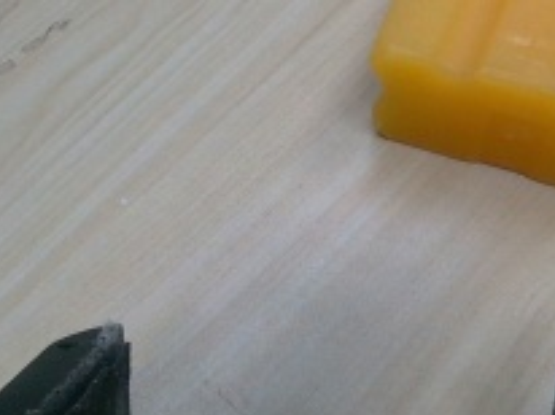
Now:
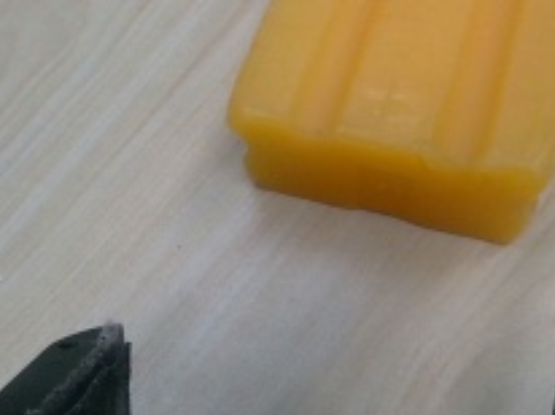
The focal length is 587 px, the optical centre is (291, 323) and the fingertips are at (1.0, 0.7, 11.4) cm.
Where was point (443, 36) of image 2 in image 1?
out of view
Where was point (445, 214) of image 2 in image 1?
out of view
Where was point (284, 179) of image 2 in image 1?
[410, 127]
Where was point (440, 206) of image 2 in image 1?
out of view
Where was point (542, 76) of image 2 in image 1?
out of view
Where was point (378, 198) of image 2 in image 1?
[503, 149]
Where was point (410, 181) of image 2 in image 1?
[542, 130]
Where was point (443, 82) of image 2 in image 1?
out of view
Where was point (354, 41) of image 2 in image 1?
out of view
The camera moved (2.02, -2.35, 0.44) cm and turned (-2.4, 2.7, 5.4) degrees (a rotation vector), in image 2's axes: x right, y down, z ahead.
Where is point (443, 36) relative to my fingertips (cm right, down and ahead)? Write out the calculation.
Same point in image 1: out of view, so can't triangulate
Depth by eye ≈ 12.5 cm
Right of the camera = (x - centre x) * depth / focal length = (443 - 291) * 12.5 / 587 = 3.2 cm
Down from the camera = (y - centre y) * depth / focal length = (36 - 323) * 12.5 / 587 = -6.1 cm
From the fingertips = (right, down, depth) - fingertips = (3.2, -6.1, 12.5) - (1.0, 0.7, 11.4) = (2.2, -6.8, 1.1) cm
Between the fingers? no
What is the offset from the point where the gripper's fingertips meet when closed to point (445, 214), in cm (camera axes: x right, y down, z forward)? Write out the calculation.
Same point in image 1: out of view, so can't triangulate
Depth by eye ≈ 13.4 cm
Right of the camera = (x - centre x) * depth / focal length = (445 - 291) * 13.4 / 587 = 3.5 cm
Down from the camera = (y - centre y) * depth / focal length = (214 - 323) * 13.4 / 587 = -2.5 cm
From the fingertips = (right, down, depth) - fingertips = (3.5, -2.5, 13.4) - (1.0, 0.7, 11.4) = (2.5, -3.2, 2.0) cm
Between the fingers? no
